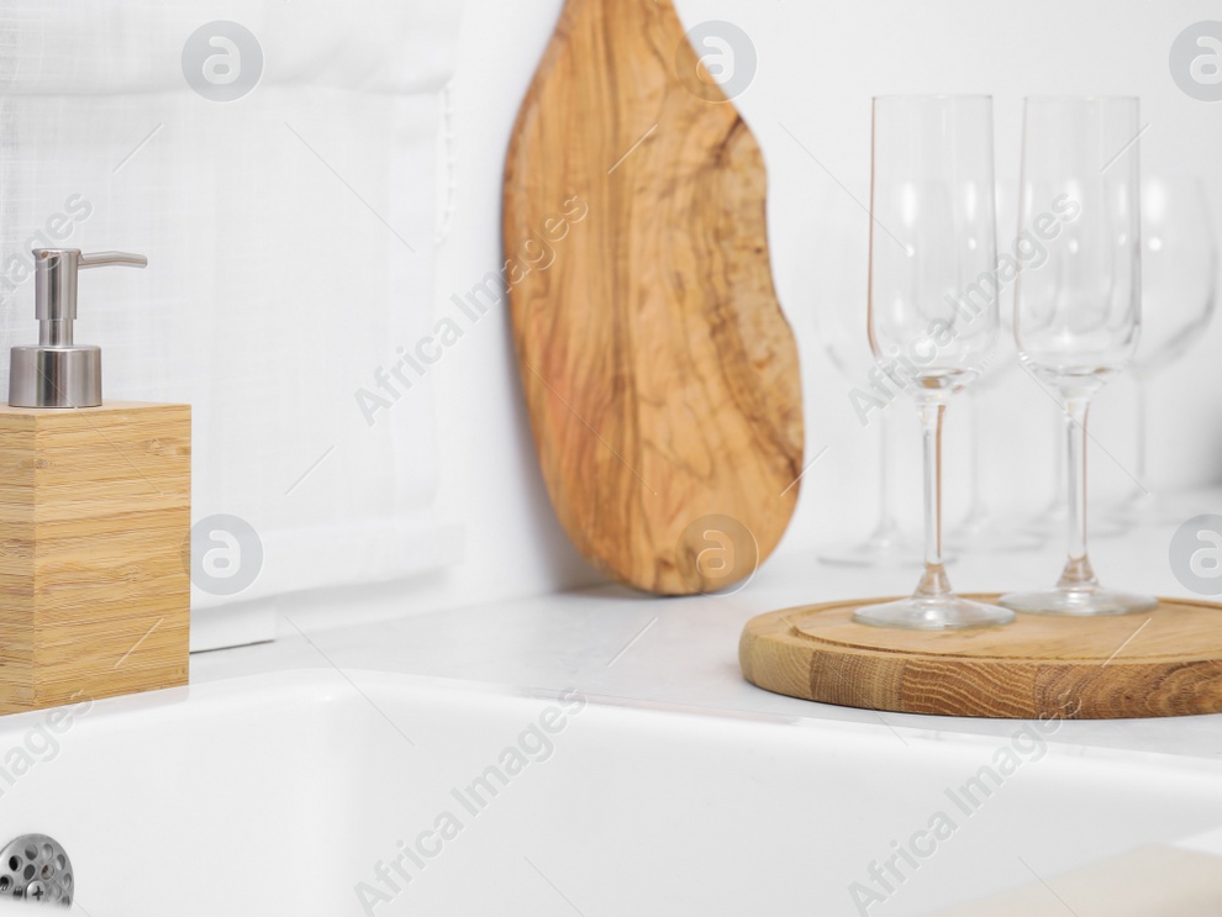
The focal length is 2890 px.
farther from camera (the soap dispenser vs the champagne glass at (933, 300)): The champagne glass
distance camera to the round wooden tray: 110 cm
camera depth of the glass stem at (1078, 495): 124 cm
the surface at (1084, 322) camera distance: 121 cm
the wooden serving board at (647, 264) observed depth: 137 cm
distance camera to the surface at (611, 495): 136 cm
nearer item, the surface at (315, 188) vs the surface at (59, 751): The surface at (59, 751)
